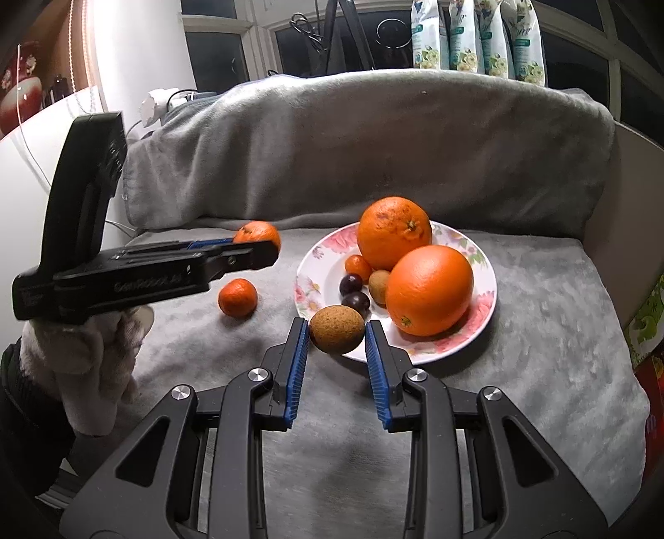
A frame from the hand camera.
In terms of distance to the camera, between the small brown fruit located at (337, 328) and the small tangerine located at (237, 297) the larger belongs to the small tangerine.
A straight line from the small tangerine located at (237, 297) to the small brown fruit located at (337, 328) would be 14.7 cm long.
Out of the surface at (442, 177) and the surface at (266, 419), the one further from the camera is the surface at (442, 177).
